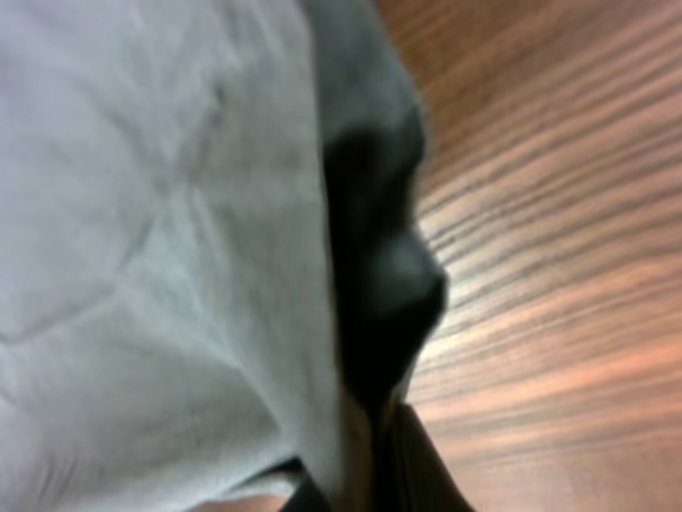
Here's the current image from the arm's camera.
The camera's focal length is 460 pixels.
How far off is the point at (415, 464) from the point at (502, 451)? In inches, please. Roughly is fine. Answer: approx. 5 in
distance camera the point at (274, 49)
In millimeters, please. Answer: approx. 110 mm
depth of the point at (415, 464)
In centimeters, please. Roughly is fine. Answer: approx. 6 cm
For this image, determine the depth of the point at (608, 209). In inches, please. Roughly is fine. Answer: approx. 4 in
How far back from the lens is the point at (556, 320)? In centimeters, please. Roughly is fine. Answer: approx. 14 cm
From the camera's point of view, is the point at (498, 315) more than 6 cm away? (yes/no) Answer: yes
